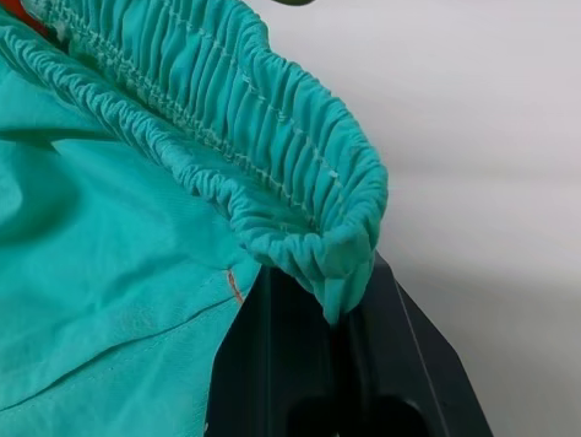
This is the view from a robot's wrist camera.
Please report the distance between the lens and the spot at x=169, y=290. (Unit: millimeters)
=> I'd estimate 109 mm.
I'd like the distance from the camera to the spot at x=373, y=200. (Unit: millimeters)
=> I'd estimate 68 mm.
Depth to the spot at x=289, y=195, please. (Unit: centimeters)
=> Around 7.9 cm.
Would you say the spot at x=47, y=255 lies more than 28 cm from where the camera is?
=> no
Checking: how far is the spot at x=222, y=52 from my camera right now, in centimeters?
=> Close to 8.5 cm.
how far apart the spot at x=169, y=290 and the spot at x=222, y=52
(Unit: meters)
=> Looks like 0.054 m.
